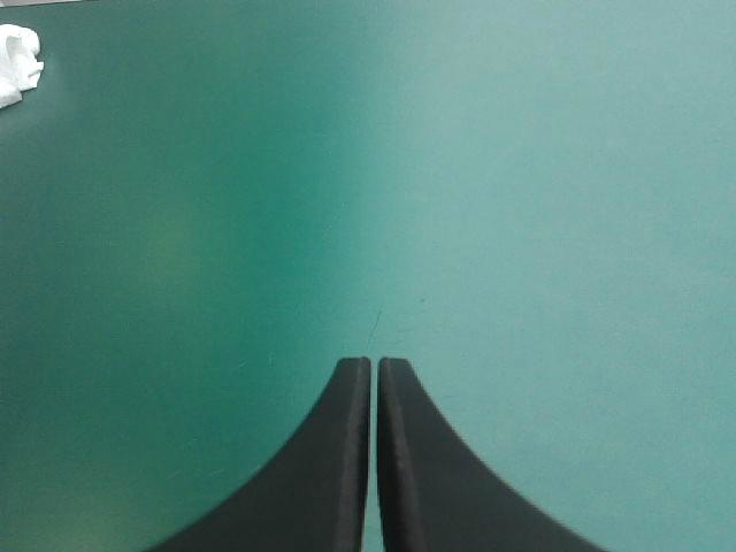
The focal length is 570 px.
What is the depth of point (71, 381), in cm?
45.6
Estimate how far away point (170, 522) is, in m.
0.392
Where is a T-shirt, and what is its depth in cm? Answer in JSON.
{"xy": [18, 55], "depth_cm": 63.4}
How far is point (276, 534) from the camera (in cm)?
6.1
